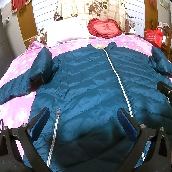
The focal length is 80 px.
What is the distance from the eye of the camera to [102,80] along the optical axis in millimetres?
242

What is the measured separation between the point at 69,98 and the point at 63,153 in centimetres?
13.3

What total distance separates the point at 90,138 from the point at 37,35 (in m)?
1.18

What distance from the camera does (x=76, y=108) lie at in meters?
0.18

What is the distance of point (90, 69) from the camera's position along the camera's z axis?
29.5cm

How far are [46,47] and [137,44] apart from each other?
3.025ft

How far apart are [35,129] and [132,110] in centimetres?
19.6

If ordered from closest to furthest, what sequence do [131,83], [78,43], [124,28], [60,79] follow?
1. [131,83]
2. [60,79]
3. [78,43]
4. [124,28]

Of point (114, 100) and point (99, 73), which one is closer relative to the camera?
point (114, 100)

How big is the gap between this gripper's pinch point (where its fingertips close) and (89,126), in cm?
4.8

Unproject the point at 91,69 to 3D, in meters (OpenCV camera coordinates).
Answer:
(0.019, -0.061, 0.294)

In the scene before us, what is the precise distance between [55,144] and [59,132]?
0.095 ft

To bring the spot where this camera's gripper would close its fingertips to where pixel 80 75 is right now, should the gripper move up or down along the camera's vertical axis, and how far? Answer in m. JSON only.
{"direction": "up", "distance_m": 0.072}

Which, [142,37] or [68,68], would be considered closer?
[68,68]

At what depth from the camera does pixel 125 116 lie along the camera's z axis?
8.7cm

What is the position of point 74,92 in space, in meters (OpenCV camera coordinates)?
(-0.030, 0.018, 0.213)

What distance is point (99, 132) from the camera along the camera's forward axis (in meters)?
0.14

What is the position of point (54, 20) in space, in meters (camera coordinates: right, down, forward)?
(-0.377, -0.804, 0.700)

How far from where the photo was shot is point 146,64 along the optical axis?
1.044 ft

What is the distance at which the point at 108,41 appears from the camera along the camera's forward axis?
633 mm

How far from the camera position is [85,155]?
0.10 metres

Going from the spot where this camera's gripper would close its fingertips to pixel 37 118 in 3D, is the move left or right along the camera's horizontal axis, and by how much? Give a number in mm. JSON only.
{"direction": "left", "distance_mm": 50}

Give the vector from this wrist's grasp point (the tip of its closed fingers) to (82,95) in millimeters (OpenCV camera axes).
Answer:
(-4, -11, 72)

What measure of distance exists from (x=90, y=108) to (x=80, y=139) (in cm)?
7.3

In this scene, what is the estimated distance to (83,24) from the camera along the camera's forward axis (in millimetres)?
814

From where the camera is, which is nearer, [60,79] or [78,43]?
[60,79]

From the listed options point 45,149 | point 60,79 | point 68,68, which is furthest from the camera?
point 68,68
